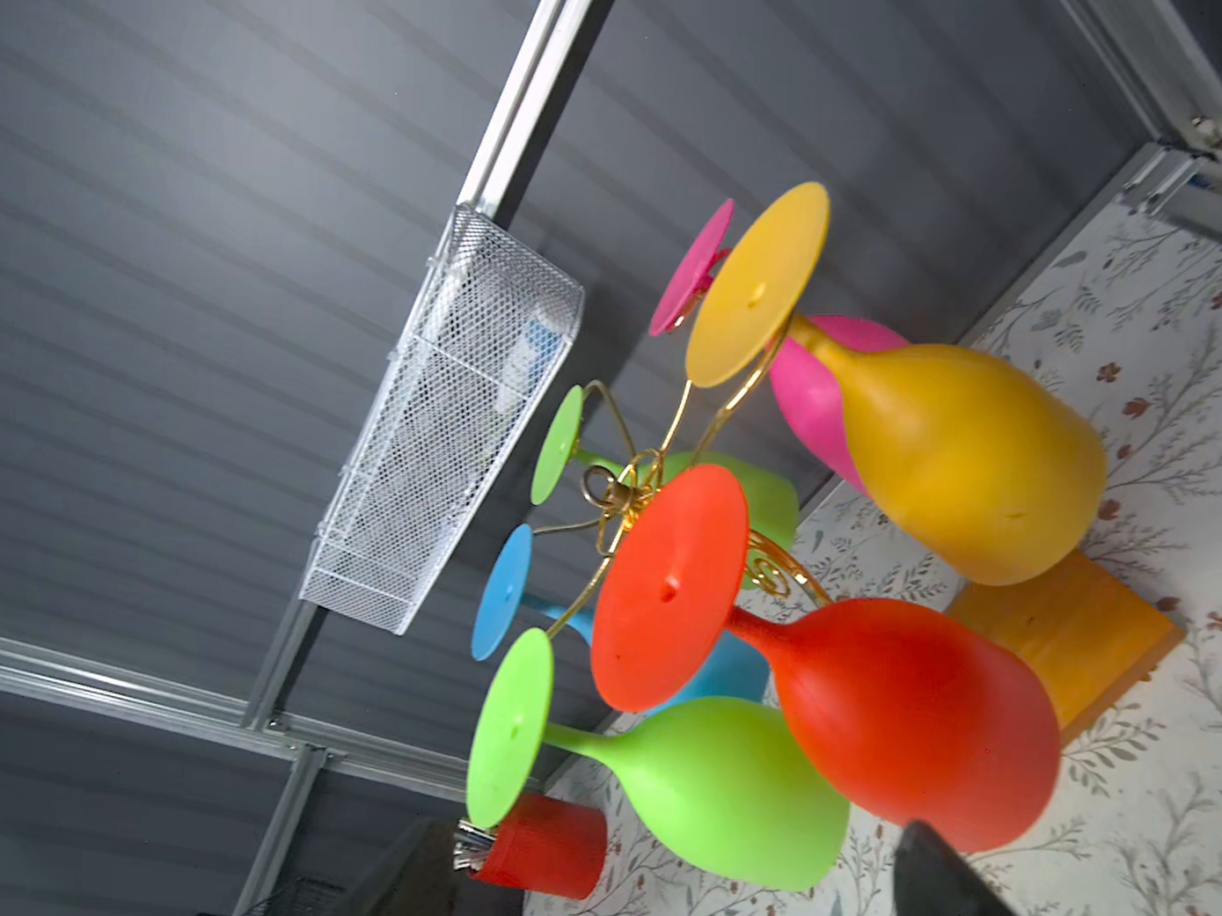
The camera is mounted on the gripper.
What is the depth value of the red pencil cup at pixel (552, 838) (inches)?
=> 29.8 inches.
